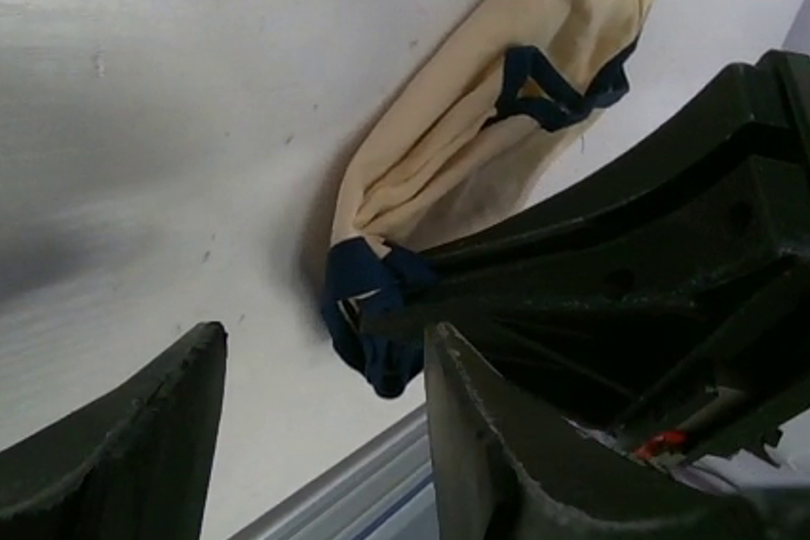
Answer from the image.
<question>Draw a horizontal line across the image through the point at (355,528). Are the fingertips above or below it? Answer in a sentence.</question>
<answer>The fingertips appear above the point at (355,528) in the image.</answer>
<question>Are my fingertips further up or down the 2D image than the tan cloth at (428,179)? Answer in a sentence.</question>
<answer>The fingertips are further down in the 2D image.</answer>
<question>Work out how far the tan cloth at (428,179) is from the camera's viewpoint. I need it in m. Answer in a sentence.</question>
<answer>That's 0.228 m.</answer>
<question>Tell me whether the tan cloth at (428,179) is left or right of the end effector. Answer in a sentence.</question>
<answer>For the tan cloth at (428,179), it's right.</answer>
